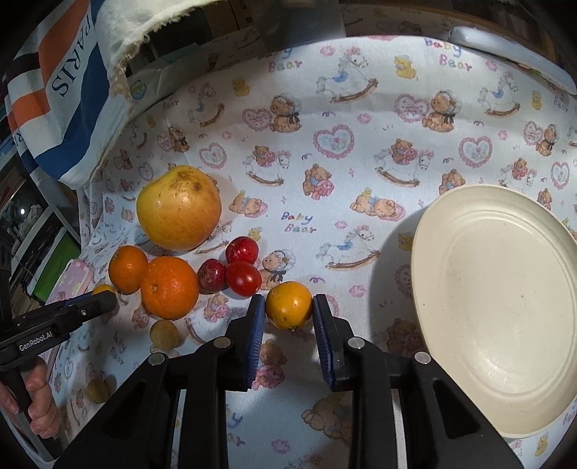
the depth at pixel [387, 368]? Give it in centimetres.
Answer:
6.3 cm
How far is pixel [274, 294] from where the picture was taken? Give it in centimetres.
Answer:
11.9 cm
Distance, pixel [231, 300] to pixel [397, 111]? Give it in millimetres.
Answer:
195 mm
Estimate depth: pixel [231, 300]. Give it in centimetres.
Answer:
15.9 cm
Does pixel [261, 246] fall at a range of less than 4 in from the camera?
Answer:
no
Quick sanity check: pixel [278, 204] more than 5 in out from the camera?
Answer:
yes
